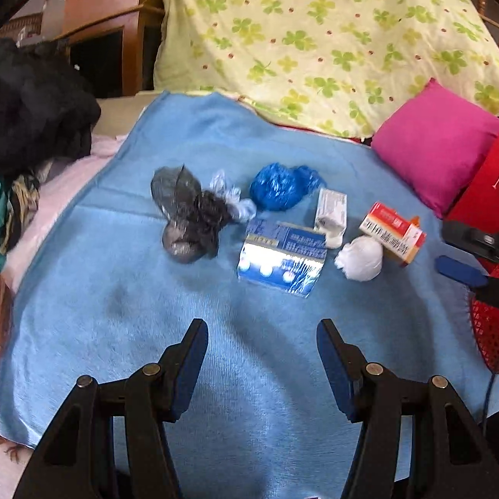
Q: Let's figure out how wide the blue-white box @ (282, 257) is. Use centimeters. Reply in plain English.
A: A gripper closing on the blue-white box @ (282, 257) needs an opening of about 8.4 cm.
Q: Not the length, the width: how wide is the blue plastic wad @ (280, 186)? Use centimeters. Reply in plain English.
A: A grasp on the blue plastic wad @ (280, 186) requires a jaw opening of about 6.7 cm.
Q: I'd like to know which is nearer the camera: the red-white box @ (394, 232) or the light blue blanket @ (235, 345). Reply in plain English.
A: Between the red-white box @ (394, 232) and the light blue blanket @ (235, 345), the lens is nearest to the light blue blanket.
Q: Looking at this photo, is the small white box @ (332, 215) or the crumpled black bag @ (188, 219) farther from where the picture was taken? Reply in plain English.
A: Checking the small white box @ (332, 215) against the crumpled black bag @ (188, 219), the farther from the camera turns out to be the small white box.
